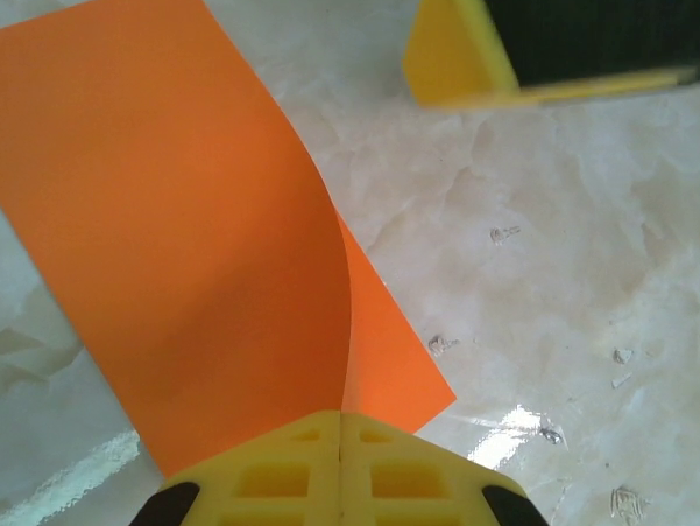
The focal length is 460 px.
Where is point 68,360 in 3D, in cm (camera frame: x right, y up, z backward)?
(-8.8, -3.0, -13.8)

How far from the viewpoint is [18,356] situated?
13.5 centimetres

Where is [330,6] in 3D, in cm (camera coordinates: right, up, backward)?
(-0.8, 10.5, -18.8)

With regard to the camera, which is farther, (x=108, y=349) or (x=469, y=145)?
(x=469, y=145)

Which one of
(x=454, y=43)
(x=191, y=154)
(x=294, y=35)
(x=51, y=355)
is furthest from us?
(x=294, y=35)

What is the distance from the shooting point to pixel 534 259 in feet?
0.62

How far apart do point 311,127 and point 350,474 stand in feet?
0.45

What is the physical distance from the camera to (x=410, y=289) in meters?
0.17

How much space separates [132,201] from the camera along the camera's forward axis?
15.2 cm

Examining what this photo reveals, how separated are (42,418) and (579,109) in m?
0.24

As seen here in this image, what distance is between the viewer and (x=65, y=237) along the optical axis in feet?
0.47

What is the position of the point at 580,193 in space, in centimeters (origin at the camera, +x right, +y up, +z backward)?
(10.1, 3.1, -20.2)

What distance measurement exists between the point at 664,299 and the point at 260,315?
0.17 m

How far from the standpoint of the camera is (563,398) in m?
0.18

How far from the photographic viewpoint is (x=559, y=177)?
0.20 m

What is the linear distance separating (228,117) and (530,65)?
119mm

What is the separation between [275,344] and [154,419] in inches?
1.75

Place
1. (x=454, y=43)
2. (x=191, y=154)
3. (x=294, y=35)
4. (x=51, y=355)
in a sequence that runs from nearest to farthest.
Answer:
(x=454, y=43) → (x=51, y=355) → (x=191, y=154) → (x=294, y=35)

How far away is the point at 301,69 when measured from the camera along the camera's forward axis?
17.9 cm

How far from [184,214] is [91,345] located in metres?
0.05

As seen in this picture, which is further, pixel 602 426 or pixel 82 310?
pixel 602 426

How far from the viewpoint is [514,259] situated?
0.19m

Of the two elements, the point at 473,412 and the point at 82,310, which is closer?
the point at 82,310
